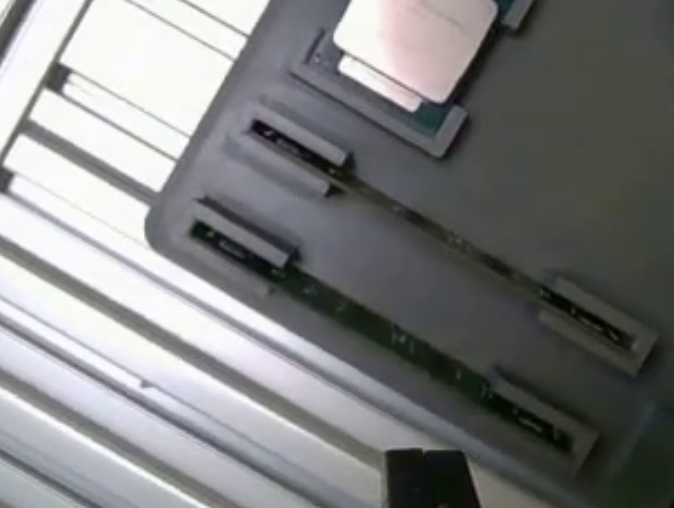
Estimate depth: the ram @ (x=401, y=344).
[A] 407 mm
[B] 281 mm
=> B
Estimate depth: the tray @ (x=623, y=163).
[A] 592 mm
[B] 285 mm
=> B
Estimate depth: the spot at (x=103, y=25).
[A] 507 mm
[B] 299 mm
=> B
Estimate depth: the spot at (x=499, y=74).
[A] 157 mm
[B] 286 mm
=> B
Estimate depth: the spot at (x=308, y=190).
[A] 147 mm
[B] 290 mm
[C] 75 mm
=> B
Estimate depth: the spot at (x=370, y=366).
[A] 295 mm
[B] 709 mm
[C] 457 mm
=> A
